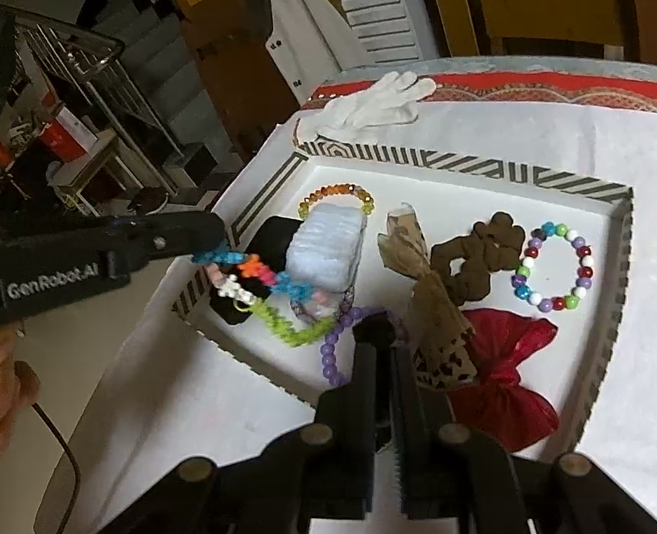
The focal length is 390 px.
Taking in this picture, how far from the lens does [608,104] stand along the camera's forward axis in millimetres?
318

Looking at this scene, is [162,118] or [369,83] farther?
[162,118]

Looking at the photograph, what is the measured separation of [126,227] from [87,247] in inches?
1.30

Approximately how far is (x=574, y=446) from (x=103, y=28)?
386.6 centimetres

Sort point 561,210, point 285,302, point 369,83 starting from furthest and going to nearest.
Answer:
point 369,83, point 285,302, point 561,210

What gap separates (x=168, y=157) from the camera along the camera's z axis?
2213 millimetres

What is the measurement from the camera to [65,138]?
7.012 ft

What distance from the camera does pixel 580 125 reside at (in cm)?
31.6

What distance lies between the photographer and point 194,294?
0.352 m

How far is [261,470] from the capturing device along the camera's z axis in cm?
6.7

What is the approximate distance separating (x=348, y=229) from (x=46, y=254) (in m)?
0.237

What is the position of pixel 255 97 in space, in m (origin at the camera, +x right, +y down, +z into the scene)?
(-0.227, -0.502, 1.077)

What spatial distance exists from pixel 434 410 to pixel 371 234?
26.0 centimetres

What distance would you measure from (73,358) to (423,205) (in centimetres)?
222.2

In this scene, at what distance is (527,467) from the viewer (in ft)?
0.217

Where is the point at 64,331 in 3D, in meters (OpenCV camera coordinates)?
(-1.671, 0.409, 2.018)

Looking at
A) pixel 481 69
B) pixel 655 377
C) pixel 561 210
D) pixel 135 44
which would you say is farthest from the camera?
pixel 135 44

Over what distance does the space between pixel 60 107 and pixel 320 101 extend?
257.6 centimetres

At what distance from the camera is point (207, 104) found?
2.304 m

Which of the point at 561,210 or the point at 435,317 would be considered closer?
the point at 435,317

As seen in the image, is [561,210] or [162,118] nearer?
[561,210]

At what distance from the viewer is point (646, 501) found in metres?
0.135

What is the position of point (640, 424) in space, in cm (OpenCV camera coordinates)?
(18.2, 9.7, 16.3)
